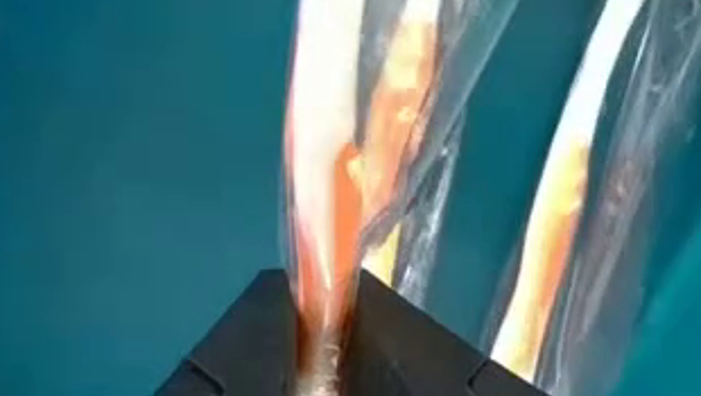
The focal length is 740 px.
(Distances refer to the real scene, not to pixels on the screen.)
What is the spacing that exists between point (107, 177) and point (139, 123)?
1.6 cm

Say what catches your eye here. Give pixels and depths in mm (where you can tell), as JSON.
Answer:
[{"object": "wrapped orange toothbrush", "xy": [365, 50]}, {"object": "blue tray", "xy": [59, 121], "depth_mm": 169}]

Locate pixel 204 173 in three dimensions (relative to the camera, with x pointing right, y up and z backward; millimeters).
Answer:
(-34, 6, -167)

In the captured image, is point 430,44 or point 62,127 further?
point 62,127

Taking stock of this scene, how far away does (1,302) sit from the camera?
183 millimetres

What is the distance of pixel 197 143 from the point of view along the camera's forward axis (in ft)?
0.544

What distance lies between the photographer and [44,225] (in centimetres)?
17.6

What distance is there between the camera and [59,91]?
168mm

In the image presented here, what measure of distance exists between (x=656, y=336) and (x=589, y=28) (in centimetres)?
6.3

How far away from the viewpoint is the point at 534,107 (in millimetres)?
152

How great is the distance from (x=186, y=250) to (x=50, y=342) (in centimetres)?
4.7

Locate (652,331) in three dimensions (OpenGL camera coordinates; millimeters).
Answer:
(60, -27, -157)

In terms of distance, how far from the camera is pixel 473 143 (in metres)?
0.155

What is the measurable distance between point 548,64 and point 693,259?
0.047 m

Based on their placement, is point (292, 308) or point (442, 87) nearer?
point (292, 308)

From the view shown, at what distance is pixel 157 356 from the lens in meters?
0.179

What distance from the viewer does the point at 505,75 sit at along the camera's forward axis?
15.1 cm

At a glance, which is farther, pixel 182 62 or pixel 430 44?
pixel 182 62
